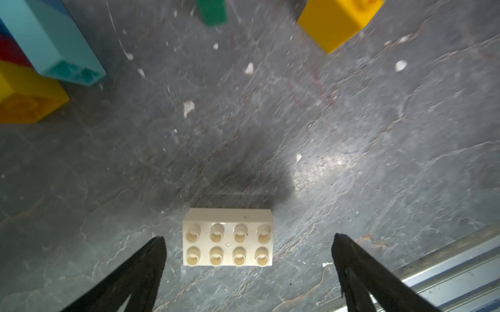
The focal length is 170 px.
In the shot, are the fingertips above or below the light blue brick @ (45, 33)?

below

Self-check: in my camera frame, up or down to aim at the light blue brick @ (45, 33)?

up

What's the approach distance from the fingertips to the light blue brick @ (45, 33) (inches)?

1.7 in

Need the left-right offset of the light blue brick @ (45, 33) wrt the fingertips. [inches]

left 4.2 in

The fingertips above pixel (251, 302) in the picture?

yes

